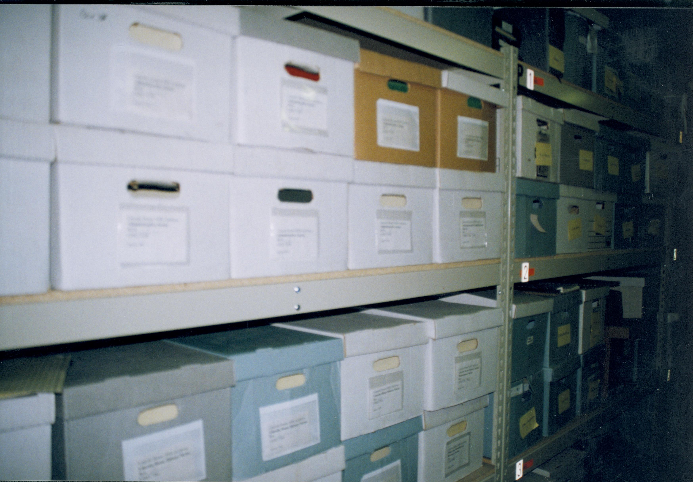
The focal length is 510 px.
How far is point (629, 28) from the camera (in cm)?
232.4
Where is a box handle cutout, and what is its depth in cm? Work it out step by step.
Location: (156, 37)
Opposite edges: (127, 29), (182, 45)
Span in pixels = √((182 − 127)² + (45 − 29)²) = 57 px
Real span ≈ 9.7 cm
Distance = focal length × real span ÷ span in pixels = 510 × 9.7 ÷ 57 = 86.8 cm
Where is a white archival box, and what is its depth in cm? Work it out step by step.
Location: (140, 73)
Opposite edges: (54, 51), (229, 96)
Span in pixels = √((229 − 54)² + (96 − 51)²) = 181 px
Real span ≈ 29.9 cm
Distance = focal length × real span ÷ span in pixels = 510 × 29.9 ÷ 181 = 84.2 cm
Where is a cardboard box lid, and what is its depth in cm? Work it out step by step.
Location: (139, 377)
Opposite edges: (63, 388), (232, 364)
Span in pixels = √((232 − 63)² + (388 − 364)²) = 171 px
Real span ≈ 30.7 cm
Distance = focal length × real span ÷ span in pixels = 510 × 30.7 ÷ 171 = 91.6 cm
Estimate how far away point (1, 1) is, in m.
0.747
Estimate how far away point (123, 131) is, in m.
0.836
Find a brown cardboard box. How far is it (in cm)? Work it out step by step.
Location: (386, 89)
Opposite edges: (386, 56), (404, 163)
Span in pixels = √((404 − 386)² + (163 − 56)²) = 109 px
Real span ≈ 25.9 cm
Distance = focal length × real span ÷ span in pixels = 510 × 25.9 ÷ 109 = 121.2 cm
